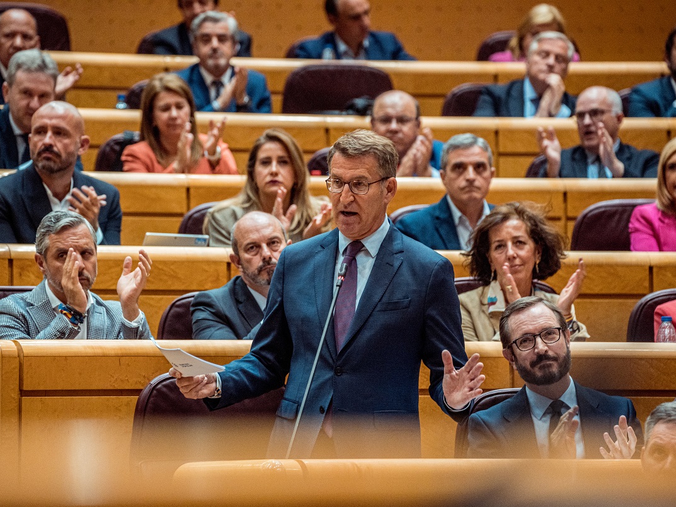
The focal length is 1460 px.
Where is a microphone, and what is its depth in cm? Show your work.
Location: (317, 352)
Opposite edges: (286, 458), (344, 264)
Size in pixels = sqrt((344 - 286)**2 + (458 - 264)**2) = 202 px
Real size ~ 48.1 cm
Depth = focal length * real size / size in pixels = 1460 * 48.1 / 202 = 347.7 cm
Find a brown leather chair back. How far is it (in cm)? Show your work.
Location: (196, 429)
Opposite edges: (133, 432), (272, 424)
Size in pixels = sqrt((272 - 133)**2 + (432 - 424)**2) = 139 px
Real size ~ 34.7 cm
Depth = focal length * real size / size in pixels = 1460 * 34.7 / 139 = 364.5 cm
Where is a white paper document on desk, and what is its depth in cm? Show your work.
Location: (188, 362)
Opposite edges: (151, 339), (222, 371)
Size in pixels = sqrt((222 - 151)**2 + (371 - 339)**2) = 78 px
Real size ~ 16.8 cm
Depth = focal length * real size / size in pixels = 1460 * 16.8 / 78 = 314.5 cm
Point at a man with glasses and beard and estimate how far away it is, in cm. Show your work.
Location: (549, 398)
Opposite edges: (502, 315), (584, 457)
Size in pixels = sqrt((584 - 502)**2 + (457 - 315)**2) = 164 px
Real size ~ 42.3 cm
Depth = focal length * real size / size in pixels = 1460 * 42.3 / 164 = 376.6 cm
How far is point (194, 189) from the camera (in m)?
5.732
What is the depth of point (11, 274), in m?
4.823
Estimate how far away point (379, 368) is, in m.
3.416
